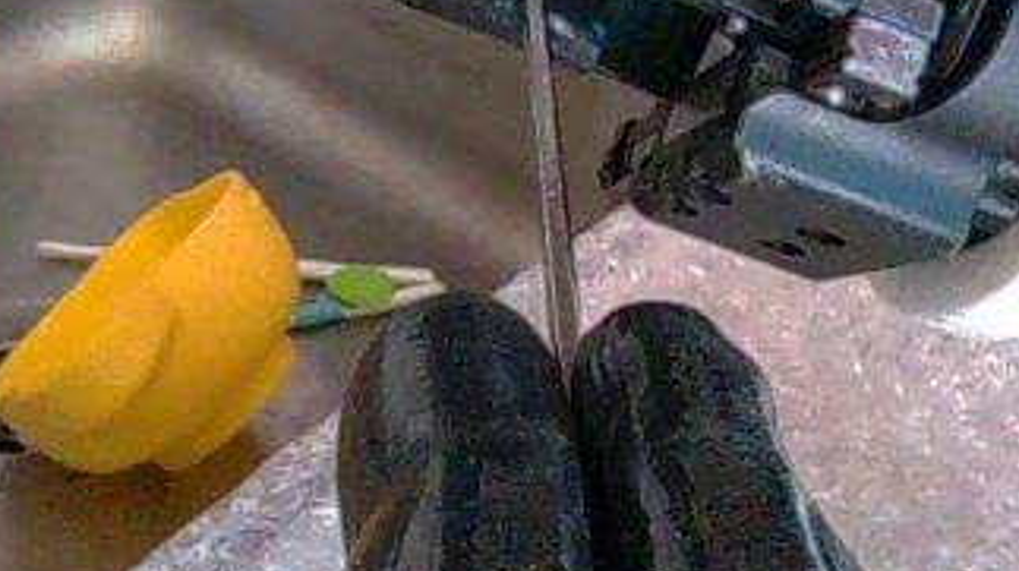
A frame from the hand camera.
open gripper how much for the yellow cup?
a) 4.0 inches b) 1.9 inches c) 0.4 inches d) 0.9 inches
a
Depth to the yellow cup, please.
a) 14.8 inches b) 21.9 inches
a
